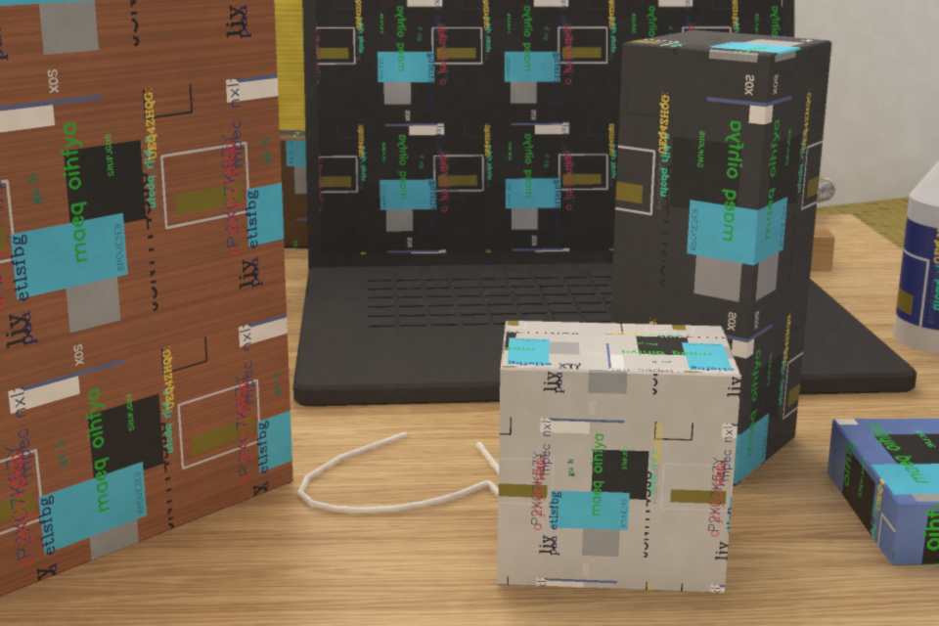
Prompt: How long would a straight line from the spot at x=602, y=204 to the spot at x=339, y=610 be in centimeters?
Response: ~48.0 cm

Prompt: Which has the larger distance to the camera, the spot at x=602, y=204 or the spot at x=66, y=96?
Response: The spot at x=602, y=204

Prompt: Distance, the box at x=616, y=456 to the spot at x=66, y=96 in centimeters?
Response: ~24.6 cm

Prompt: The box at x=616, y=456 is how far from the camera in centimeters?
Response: ~49.4 cm

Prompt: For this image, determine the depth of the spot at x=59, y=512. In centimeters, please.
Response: ~51.3 cm

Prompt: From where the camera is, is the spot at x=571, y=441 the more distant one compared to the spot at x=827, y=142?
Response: No

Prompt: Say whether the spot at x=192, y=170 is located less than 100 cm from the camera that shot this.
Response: Yes

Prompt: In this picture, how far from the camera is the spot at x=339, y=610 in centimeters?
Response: ~49.5 cm

